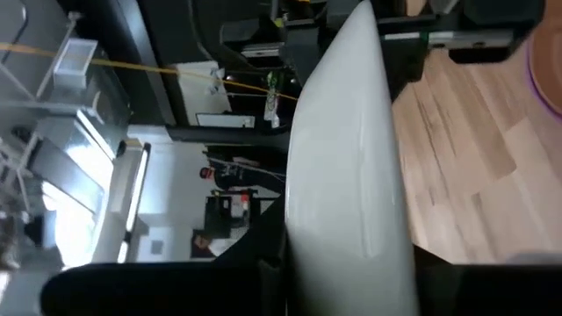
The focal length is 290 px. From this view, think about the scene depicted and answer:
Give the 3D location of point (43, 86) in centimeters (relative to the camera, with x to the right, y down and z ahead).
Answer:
(-236.5, -73.2, 276.8)

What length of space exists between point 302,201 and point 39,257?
3.78m

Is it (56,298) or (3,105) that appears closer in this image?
(56,298)

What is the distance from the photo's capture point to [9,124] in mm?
2533

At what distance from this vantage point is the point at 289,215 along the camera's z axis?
0.250ft

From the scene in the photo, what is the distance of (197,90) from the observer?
12.097ft

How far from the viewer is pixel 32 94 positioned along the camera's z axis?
2.70 m

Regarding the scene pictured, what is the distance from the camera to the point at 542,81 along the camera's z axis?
0.963ft

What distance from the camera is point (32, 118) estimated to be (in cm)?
273.5

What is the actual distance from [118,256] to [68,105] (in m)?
1.85

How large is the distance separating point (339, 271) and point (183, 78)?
3.88 meters

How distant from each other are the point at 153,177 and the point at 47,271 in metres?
1.45

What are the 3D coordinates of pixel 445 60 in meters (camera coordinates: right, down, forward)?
(0.290, -0.179, 0.501)

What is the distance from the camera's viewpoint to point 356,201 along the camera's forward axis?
2.43 inches

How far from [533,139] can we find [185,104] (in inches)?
153.56

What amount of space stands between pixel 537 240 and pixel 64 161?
12.051 feet

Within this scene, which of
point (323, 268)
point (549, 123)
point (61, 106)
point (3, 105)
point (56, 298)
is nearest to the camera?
point (56, 298)

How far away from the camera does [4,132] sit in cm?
249.1

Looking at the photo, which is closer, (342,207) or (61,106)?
(342,207)

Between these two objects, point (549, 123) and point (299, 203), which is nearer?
point (299, 203)

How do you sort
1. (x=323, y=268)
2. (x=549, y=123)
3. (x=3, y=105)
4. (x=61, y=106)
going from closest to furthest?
(x=323, y=268)
(x=549, y=123)
(x=3, y=105)
(x=61, y=106)

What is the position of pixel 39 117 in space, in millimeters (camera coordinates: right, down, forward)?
(-2432, -435, 2805)

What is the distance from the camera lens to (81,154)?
3.19 meters
